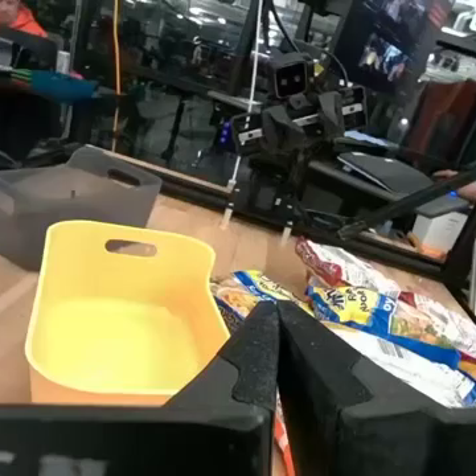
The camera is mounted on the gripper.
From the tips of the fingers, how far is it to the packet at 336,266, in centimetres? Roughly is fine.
40 centimetres

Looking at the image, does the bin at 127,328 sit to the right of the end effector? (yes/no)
no

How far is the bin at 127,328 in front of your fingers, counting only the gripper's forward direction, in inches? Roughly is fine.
9 inches

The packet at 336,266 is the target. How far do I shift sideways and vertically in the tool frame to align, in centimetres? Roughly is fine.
right by 11 centimetres; down by 14 centimetres

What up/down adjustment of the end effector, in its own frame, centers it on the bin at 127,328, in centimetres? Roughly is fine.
down by 15 centimetres

